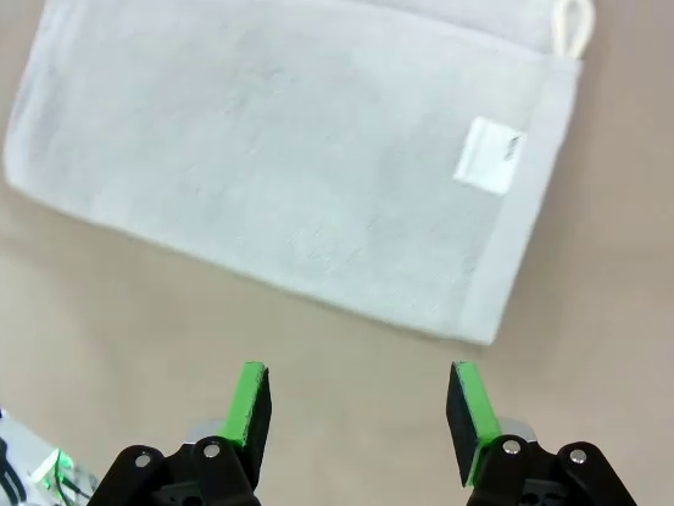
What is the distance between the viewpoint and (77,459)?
0.377 m

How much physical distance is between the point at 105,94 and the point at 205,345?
18.2 centimetres

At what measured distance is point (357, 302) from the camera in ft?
0.804

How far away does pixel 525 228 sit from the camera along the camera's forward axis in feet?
0.692

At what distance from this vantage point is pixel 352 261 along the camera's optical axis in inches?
9.42

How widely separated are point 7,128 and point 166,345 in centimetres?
22.9

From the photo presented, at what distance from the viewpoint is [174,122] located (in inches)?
9.63

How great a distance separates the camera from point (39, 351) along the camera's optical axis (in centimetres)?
34.1

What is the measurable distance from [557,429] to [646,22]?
0.241 m

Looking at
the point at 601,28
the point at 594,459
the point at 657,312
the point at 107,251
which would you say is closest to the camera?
the point at 594,459

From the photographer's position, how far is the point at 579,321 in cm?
21.5

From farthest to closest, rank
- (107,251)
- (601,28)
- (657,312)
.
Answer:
1. (107,251)
2. (657,312)
3. (601,28)

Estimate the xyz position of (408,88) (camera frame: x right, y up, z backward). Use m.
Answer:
(0.035, 0.082, -0.208)

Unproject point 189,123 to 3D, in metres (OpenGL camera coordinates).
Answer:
(-0.086, 0.076, -0.242)

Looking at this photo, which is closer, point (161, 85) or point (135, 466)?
point (135, 466)

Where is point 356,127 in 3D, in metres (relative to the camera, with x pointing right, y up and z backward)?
(0.010, 0.064, -0.220)

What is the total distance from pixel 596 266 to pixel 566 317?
0.033m

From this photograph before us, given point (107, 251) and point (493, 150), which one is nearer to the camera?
point (493, 150)

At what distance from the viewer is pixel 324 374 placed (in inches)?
10.38

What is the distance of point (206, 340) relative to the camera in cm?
28.0

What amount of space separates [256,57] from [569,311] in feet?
0.717

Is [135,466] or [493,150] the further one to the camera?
[493,150]
